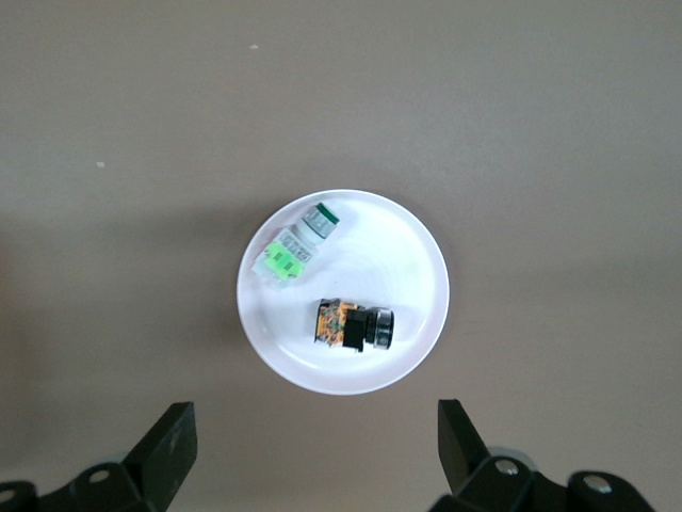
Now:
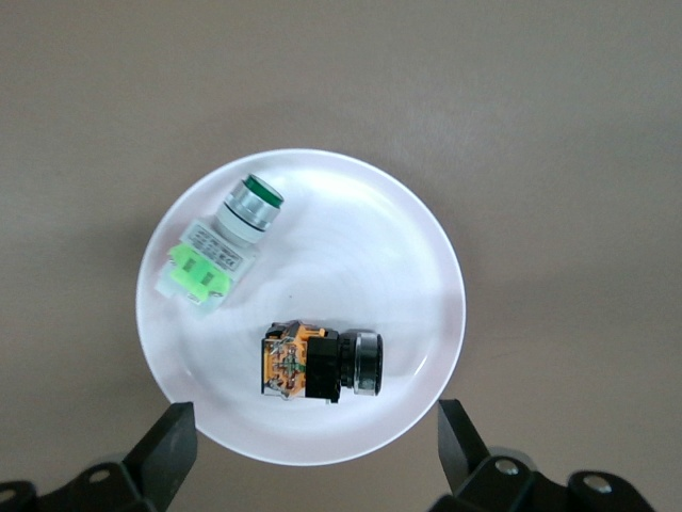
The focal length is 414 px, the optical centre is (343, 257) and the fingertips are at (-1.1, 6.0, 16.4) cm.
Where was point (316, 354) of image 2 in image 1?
[352, 320]
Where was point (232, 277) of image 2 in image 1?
[304, 266]
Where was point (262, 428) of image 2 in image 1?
[312, 366]
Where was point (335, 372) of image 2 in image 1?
[362, 333]
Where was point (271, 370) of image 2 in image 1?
[322, 328]
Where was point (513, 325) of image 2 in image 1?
[479, 313]
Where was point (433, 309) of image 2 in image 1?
[427, 298]
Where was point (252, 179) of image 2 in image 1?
[321, 205]
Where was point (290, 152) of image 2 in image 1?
[346, 190]
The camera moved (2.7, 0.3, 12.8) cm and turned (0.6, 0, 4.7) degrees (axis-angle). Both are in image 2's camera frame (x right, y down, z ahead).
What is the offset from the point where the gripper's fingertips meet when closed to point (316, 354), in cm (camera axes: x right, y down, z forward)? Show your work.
In image 1: (352, 320)
Lens distortion: small
Corrected for the turn = (352, 320) rotated by (-0.6, 0, -4.7) degrees = (357, 323)
Shift in x = 357 - 316 = 41 px
Pixels from centre = 357 - 343 = 14 px
Depth = (focal length · move right - pixels from centre · move ahead) / shift = (414 · 2.7 - 14 · 12.8) / 41 = (1117.8 - 179.2) / 41 = 938.6 / 41 = 22.9 cm
Right of the camera = (x - centre x) · depth / focal length = (316 - 343) · 22.9 / 414 = -1.5 cm
Down from the camera = (y - centre y) · depth / focal length = (354 - 257) · 22.9 / 414 = 5.4 cm
Offset = (right, down, depth) - fingertips = (-1.5, 5.4, 22.9) - (-1.1, 6.0, 16.4) = (-0.4, -0.6, 6.5) cm
If I closed now, would that point be between the fingertips? no
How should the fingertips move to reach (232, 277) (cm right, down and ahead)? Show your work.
In image 1: (304, 266)
Lens distortion: small
Corrected for the turn = (304, 266) rotated by (-0.6, 0, -4.7) degrees = (305, 274)
Shift in x = 305 - 232 = 73 px
Pixels from centre = 305 - 343 = -38 px
Depth = (focal length · move right - pixels from centre · move ahead) / shift = (414 · 2.7 - (-38) · 12.8) / 73 = (1117.8 - (-486.4)) / 73 = 1604.2 / 73 = 22.0 cm
Right of the camera = (x - centre x) · depth / focal length = (232 - 343) · 22.0 / 414 = -5.9 cm
Down from the camera = (y - centre y) · depth / focal length = (277 - 257) · 22.0 / 414 = 1.1 cm
Offset = (right, down, depth) - fingertips = (-5.9, 1.1, 22.0) - (-1.1, 6.0, 16.4) = (-4.8, -4.9, 5.6) cm
If I closed now, would that point be between the fingertips? no
